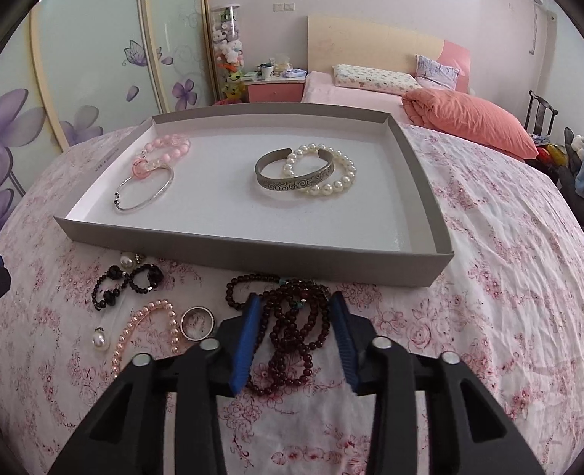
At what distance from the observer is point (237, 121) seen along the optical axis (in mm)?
261

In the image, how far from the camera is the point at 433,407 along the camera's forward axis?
4.8 cm

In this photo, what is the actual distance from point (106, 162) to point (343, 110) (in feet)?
0.94

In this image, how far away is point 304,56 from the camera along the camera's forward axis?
155.1 cm

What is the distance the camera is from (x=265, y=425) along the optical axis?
0.277ft

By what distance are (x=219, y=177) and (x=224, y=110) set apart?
4.73 inches

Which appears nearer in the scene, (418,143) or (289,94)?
(418,143)

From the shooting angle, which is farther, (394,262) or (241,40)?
(241,40)

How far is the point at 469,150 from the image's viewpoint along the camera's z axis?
0.25 m

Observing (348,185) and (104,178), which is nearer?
(348,185)

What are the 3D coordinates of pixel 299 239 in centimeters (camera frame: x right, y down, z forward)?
(0.5, 0.1, 15.5)

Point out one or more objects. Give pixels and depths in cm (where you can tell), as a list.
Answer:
- silver cuff (284, 184): 17.1 cm
- pink bead bracelet (163, 149)
- grey tray (259, 256): 12.0 cm
- pink pearl strand (144, 332)
- dark red bead necklace (293, 324)
- thin silver bangle (144, 193)

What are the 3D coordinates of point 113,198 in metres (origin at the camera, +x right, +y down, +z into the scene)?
(-0.191, -0.041, 0.195)

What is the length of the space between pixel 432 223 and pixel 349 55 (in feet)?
6.61

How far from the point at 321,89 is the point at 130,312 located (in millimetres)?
1563

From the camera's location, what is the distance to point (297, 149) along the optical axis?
0.692ft

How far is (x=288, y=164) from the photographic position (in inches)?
7.73

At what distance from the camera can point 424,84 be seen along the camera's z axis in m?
1.33
